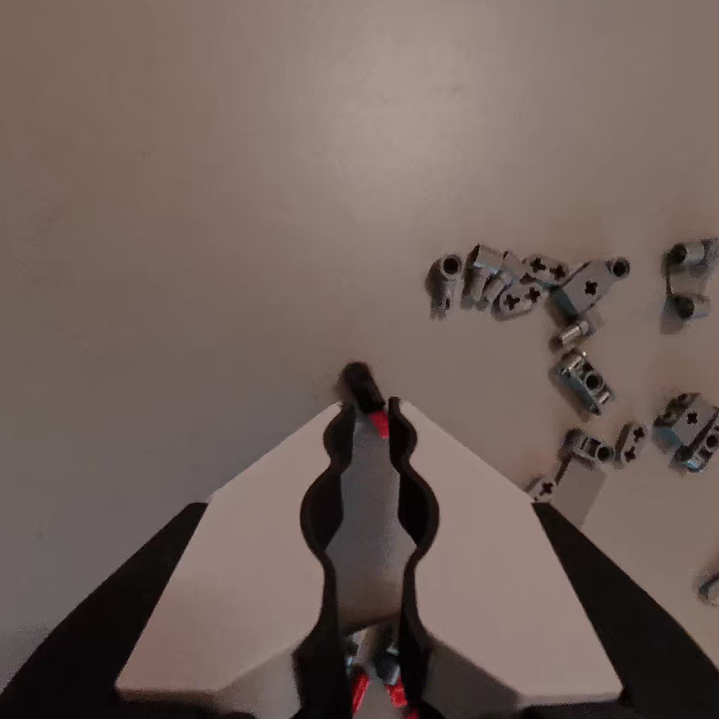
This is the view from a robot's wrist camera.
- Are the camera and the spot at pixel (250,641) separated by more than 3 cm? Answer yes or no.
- Yes.
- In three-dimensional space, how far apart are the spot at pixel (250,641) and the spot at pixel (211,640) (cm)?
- Roughly 0.5 cm.
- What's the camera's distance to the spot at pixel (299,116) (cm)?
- Roughly 15.8 cm.
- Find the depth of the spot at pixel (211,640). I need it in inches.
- Roughly 2.5 in.
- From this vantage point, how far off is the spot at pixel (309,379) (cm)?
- Roughly 15.4 cm.
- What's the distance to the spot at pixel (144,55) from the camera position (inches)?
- Roughly 5.9 in.
